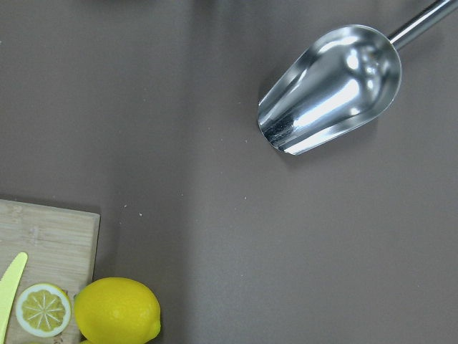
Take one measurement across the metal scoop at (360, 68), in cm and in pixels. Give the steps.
Actual span ≈ 9.3 cm
Edge pixels: (329, 32), (391, 103)
Span in the image = √((391 - 329)² + (103 - 32)²) = 94 px
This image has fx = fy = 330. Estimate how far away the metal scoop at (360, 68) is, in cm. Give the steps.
Distance = focal length × actual span / span in the image = 330 × 9.3 / 94 = 32.6 cm
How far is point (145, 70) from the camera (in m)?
0.365
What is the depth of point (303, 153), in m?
0.365
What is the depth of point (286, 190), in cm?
36.7
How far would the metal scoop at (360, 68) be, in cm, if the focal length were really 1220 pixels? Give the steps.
Distance = focal length × actual span / span in the image = 1220 × 9.3 / 94 = 120.7 cm
